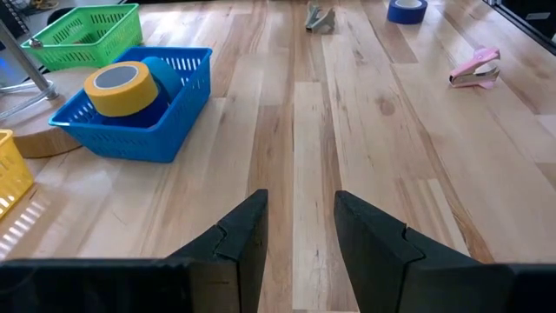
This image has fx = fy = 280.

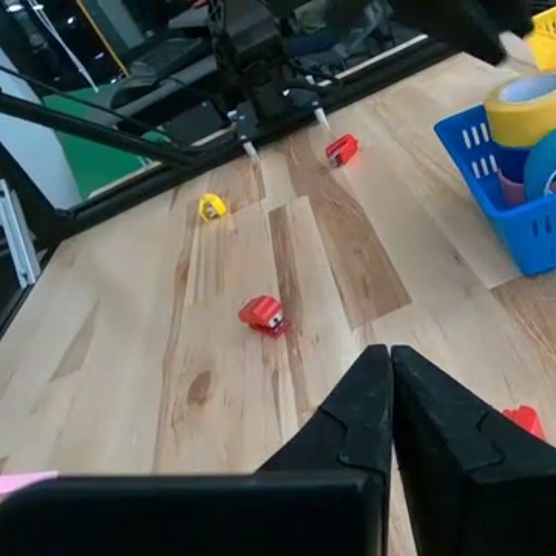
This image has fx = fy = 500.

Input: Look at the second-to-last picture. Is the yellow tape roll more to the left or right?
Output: left
